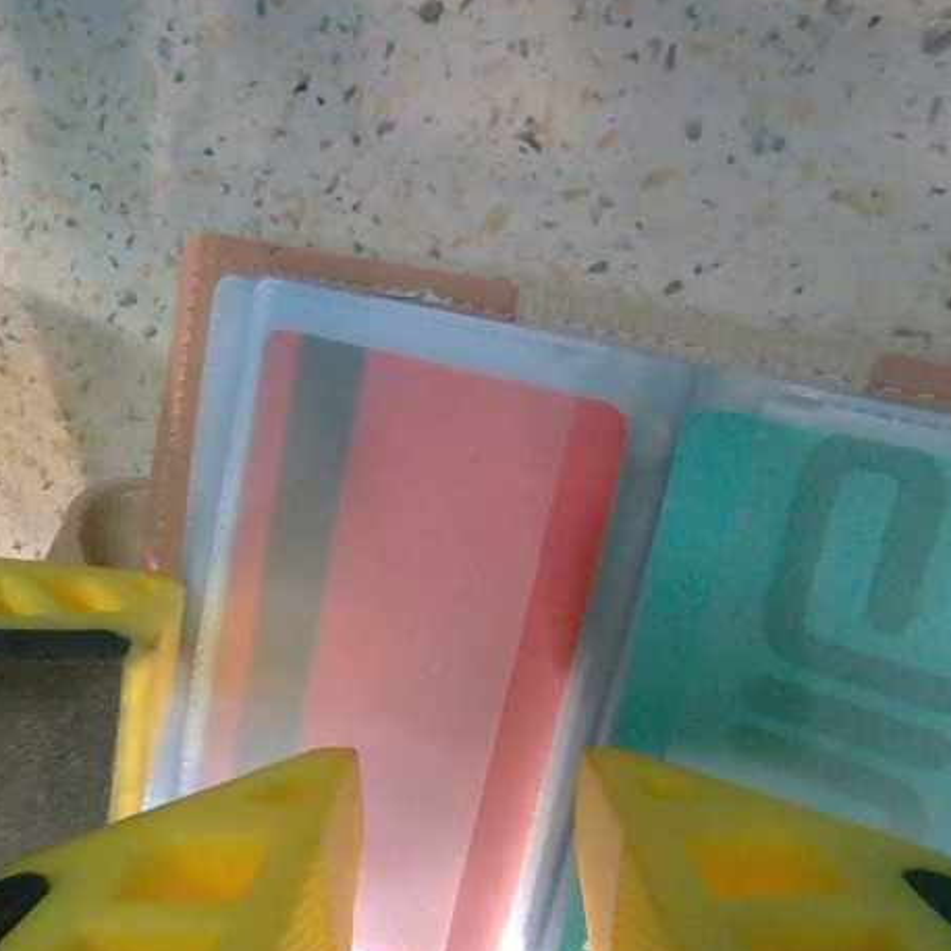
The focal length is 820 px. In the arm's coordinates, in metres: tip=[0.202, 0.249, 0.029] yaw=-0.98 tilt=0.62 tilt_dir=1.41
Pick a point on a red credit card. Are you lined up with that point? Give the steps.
Red credit card: pixel (412, 584)
Where the gripper would land, going straight down: (506, 759)
Offset right in the image ≈ -0.013 m
Offset up in the image ≈ 0.021 m
Image right, in the arm's axes = (cos(yaw), sin(yaw)) = (cos(-0.98), sin(-0.98)) = (0.557, -0.830)
Image up, in the arm's axes = (-sin(yaw), cos(yaw)) = (0.830, 0.557)
Move = offset right · image right + offset up · image up = -0.013 · (0.557, -0.830) + 0.021 · (0.830, 0.557) = (0.010, 0.022) m
New position = tip + move = (0.202, 0.249) + (0.010, 0.022) = (0.212, 0.271) m
Length of the move = √(0.010² + 0.022²) = 0.024 m
Lined up (within 0.02 m)? 0.024 ≥ 0.02, so no
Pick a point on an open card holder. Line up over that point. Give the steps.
Open card holder: pixel (339, 273)
Where the gripper would land, going straight down: (506, 759)
Offset right in the image ≈ -0.031 m
Offset up in the image ≈ 0.065 m
Image right, in the arm's axes = (cos(yaw), sin(yaw)) = (cos(-0.98), sin(-0.98)) = (0.557, -0.830)
Image up, in the arm's axes = (-sin(yaw), cos(yaw)) = (0.830, 0.557)
Move = offset right · image right + offset up · image up = -0.031 · (0.557, -0.830) + 0.065 · (0.830, 0.557) = (0.037, 0.062) m
New position = tip + move = (0.202, 0.249) + (0.037, 0.062) = (0.239, 0.311) m
Length of the move = √(0.037² + 0.062²) = 0.072 m
Already lined up (within 0.02 m)? 0.072 ≥ 0.02, so no
